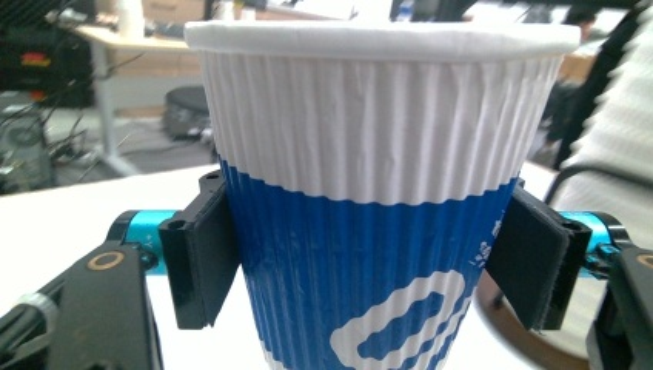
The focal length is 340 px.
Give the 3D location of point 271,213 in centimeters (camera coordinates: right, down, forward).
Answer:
(-1.1, 0.6, 6.7)

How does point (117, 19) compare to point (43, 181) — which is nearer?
point (117, 19)

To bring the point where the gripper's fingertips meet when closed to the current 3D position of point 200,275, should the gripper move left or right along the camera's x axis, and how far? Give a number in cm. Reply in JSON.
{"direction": "left", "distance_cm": 3.8}

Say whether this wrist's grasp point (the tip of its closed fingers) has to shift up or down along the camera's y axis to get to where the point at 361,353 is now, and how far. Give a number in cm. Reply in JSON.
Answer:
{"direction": "down", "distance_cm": 3.2}

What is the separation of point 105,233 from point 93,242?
0.012 metres

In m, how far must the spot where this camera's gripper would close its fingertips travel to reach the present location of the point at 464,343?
0.163

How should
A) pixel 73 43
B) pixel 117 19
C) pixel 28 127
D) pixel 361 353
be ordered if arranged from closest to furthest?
1. pixel 361 353
2. pixel 117 19
3. pixel 28 127
4. pixel 73 43

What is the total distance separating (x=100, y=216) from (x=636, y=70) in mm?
369

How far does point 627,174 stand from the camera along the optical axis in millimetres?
169

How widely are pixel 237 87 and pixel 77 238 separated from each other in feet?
0.858

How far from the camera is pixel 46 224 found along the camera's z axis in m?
0.256

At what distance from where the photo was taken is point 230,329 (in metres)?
0.201

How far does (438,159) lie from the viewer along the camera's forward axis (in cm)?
5.4

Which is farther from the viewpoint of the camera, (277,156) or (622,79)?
(622,79)

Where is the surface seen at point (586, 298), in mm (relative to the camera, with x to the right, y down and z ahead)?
(153, 67, 196)

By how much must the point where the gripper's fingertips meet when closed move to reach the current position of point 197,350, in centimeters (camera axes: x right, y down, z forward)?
(-8.1, 8.5, 7.2)

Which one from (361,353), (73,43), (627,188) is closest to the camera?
(361,353)

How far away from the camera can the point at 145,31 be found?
1.231m

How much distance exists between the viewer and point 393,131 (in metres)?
0.052

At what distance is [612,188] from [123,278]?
8.82 inches

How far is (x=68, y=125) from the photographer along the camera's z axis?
1844 millimetres

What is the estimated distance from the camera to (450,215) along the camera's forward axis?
6.1 centimetres

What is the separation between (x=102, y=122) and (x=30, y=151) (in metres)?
0.286

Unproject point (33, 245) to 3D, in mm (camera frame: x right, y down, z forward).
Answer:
(-207, 43, 234)

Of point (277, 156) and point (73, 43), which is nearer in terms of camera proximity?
point (277, 156)

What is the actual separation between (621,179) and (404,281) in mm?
172

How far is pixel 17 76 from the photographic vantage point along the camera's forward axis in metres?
1.752
